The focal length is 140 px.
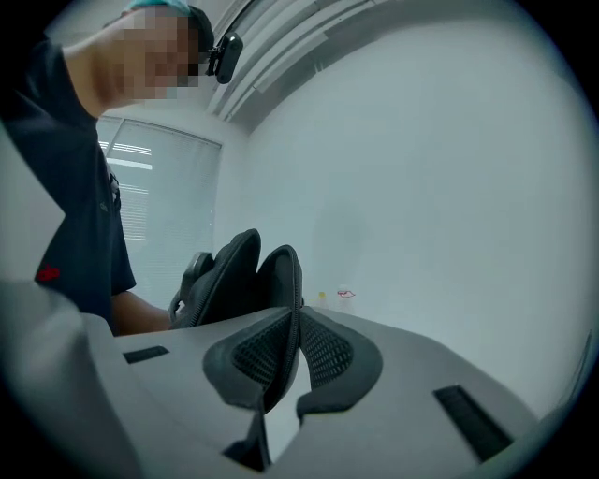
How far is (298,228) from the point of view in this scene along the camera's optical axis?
845 mm

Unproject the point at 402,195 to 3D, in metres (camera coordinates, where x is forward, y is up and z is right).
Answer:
(0.466, 0.160, 0.416)

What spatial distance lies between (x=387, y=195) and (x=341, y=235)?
272mm

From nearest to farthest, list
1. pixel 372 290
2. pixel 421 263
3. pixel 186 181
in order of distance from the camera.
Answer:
pixel 421 263 < pixel 372 290 < pixel 186 181

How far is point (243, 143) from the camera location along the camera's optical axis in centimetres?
151.6

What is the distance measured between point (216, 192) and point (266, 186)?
58.2 cm

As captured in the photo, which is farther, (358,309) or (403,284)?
(358,309)

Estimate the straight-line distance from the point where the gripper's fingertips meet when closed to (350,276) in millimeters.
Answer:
568

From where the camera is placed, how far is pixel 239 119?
4.835 feet

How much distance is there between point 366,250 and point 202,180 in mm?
1542

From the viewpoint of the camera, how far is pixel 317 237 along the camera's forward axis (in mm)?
741

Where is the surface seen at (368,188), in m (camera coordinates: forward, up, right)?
(0.569, 0.214, 0.317)

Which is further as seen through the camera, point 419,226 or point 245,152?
point 245,152

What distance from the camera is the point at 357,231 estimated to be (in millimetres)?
595

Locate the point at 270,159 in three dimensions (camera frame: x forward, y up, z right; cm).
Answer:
(113.3, 67.5, -23.5)

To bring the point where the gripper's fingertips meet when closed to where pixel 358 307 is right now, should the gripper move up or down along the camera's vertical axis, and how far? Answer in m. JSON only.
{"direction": "down", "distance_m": 0.258}

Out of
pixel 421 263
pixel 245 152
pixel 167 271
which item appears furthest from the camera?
pixel 245 152

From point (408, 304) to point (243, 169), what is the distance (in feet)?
5.963

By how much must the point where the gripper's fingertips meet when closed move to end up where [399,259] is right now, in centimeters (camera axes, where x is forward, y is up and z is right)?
(36.2, -3.5, 39.9)

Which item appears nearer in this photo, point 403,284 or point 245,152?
point 403,284

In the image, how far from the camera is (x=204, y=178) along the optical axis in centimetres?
122.7

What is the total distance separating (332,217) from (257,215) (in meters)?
0.697

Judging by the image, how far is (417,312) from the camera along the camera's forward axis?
15.46 inches

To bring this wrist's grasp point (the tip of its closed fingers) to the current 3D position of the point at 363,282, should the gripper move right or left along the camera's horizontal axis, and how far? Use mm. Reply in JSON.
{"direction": "right", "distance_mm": 294}

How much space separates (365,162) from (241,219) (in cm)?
117.8

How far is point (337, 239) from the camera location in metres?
0.661

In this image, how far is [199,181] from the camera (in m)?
1.197
